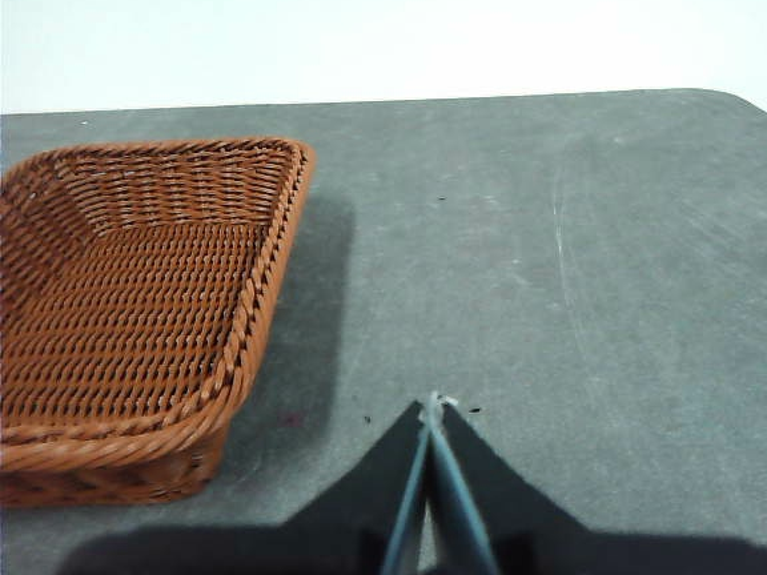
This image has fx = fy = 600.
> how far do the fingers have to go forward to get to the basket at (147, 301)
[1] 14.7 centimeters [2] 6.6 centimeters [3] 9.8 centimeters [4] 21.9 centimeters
[4] 21.9 centimeters
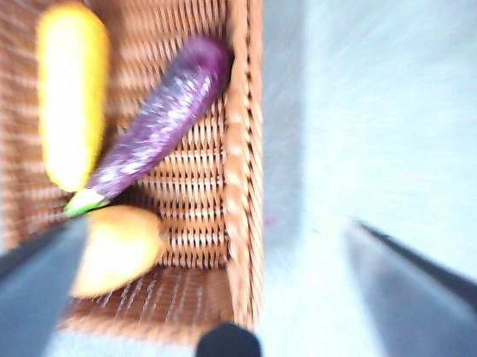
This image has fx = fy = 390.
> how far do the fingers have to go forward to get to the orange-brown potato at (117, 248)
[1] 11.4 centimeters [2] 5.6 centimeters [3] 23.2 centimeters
[1] 11.4 centimeters
